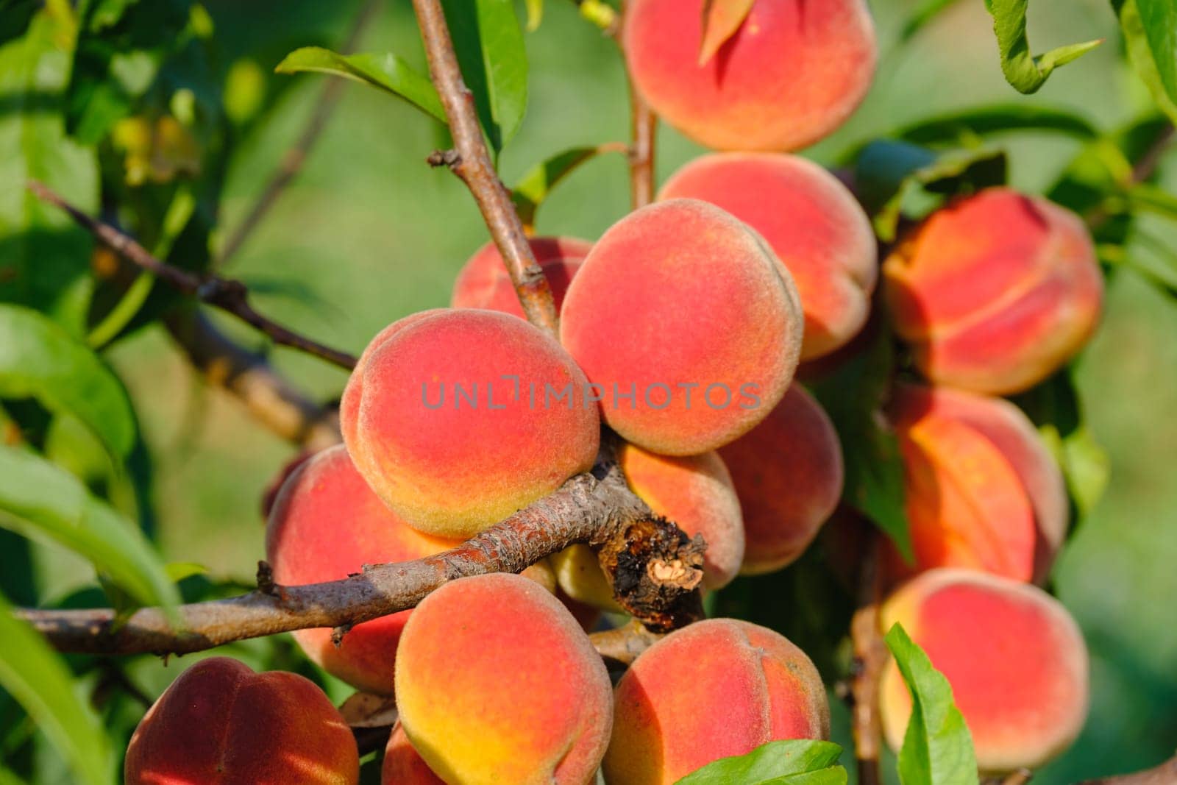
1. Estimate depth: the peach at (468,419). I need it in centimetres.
41.0 cm
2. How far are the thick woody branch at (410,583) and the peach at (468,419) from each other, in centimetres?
4.6 cm
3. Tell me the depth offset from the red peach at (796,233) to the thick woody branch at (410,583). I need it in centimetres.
-12.0 cm
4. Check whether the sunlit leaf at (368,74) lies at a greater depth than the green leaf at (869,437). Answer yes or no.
no
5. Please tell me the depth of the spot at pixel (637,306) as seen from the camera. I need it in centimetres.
43.3 cm
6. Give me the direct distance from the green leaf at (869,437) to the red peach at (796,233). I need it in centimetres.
8.3 cm
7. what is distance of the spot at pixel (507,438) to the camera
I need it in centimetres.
41.2 cm
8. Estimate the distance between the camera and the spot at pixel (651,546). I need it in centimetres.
42.5 cm
